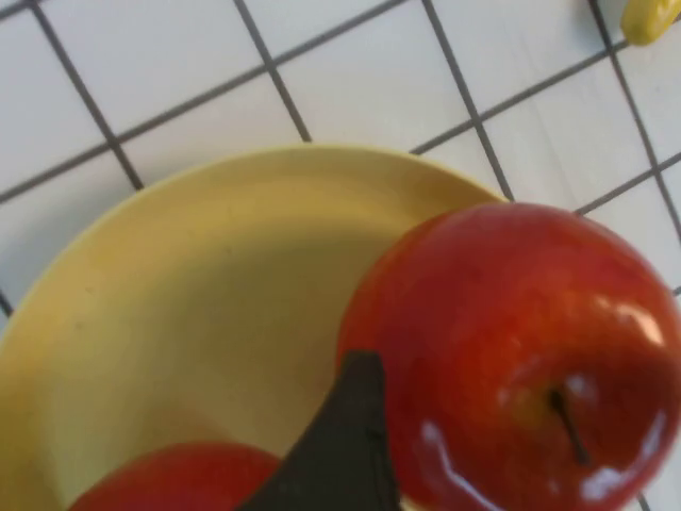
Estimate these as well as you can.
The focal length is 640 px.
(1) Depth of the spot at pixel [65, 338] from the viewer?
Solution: 183mm.
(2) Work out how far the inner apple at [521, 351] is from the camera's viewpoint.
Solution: 115mm.
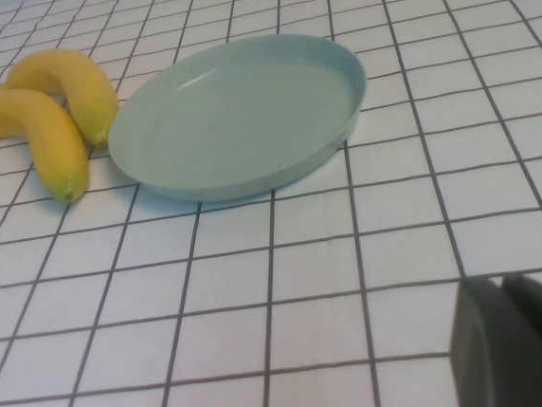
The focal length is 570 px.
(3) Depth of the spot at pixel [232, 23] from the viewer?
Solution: 604mm.
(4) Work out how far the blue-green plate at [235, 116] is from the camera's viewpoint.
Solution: 444mm.
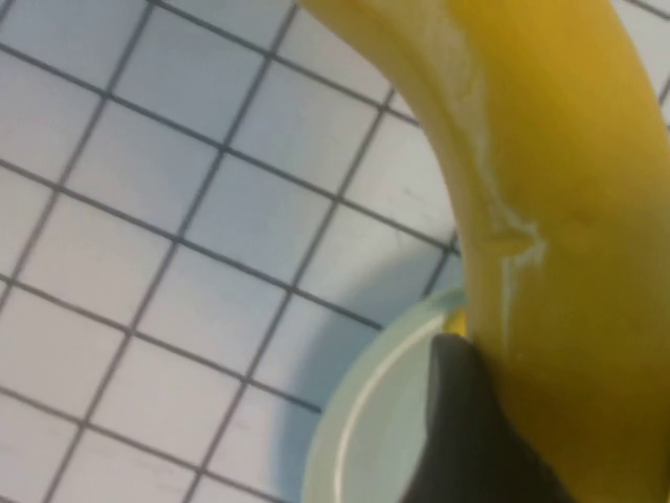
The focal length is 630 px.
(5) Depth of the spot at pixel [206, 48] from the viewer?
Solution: 256mm.
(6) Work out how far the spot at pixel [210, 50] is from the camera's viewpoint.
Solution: 256mm.
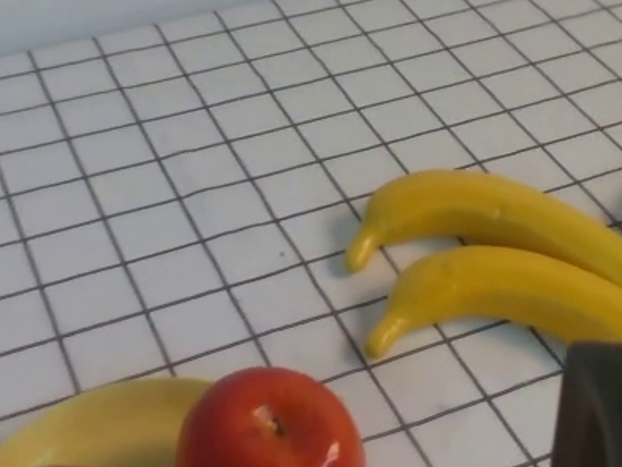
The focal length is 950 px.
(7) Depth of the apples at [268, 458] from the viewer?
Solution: 380mm.
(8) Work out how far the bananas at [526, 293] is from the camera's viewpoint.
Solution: 507mm.
